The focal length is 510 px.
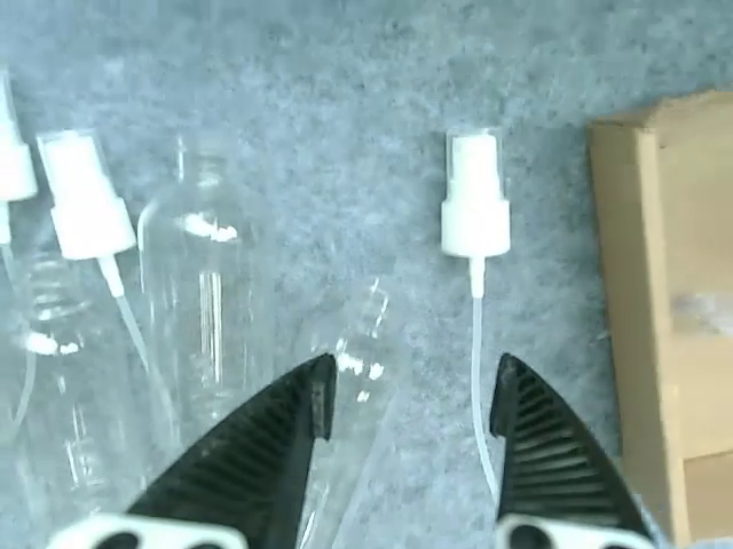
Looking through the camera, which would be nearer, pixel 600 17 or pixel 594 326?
pixel 600 17

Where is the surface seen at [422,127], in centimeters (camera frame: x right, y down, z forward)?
(1.4, -4.9, 17.3)

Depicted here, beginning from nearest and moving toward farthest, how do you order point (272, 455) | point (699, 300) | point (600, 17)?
point (272, 455), point (600, 17), point (699, 300)

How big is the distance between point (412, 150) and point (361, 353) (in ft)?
0.261

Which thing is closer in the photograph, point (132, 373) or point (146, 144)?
point (146, 144)

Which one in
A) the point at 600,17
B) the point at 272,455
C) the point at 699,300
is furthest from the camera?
the point at 699,300

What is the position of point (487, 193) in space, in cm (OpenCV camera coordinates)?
(3.3, -2.5, 16.2)

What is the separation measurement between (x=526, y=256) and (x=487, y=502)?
111 mm

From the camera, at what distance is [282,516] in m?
0.085

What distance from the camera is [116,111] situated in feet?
0.570

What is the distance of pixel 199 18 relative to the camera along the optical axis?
0.539 feet

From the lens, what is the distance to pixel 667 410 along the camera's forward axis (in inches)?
6.21

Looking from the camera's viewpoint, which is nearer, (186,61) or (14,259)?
(186,61)

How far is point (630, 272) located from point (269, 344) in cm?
13.0

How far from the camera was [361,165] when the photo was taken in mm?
177

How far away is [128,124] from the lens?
17.5 centimetres

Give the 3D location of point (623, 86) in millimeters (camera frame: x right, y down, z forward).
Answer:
(78, -61, 168)

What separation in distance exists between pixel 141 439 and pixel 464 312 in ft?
0.472

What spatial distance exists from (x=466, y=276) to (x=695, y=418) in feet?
0.363

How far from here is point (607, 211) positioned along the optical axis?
0.549 ft

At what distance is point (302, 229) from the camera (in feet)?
0.608

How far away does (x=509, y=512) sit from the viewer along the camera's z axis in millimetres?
83

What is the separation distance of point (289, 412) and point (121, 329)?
12.6 centimetres
